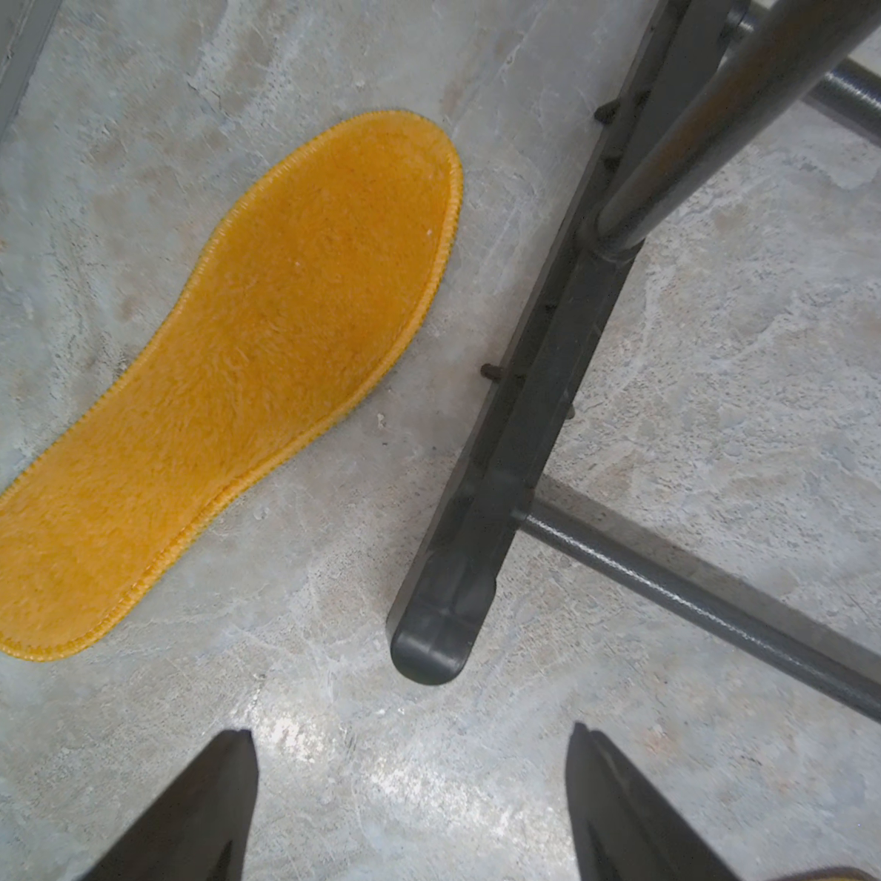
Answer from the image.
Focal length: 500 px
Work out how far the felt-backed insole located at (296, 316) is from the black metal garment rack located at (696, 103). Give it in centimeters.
13.2 cm
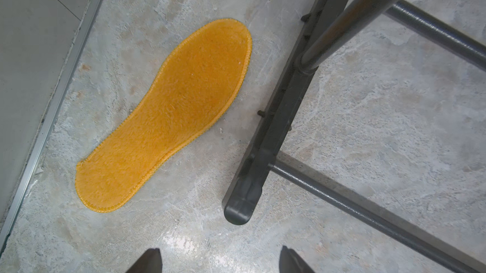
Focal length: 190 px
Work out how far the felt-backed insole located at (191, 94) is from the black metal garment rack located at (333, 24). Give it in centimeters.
13.0 cm
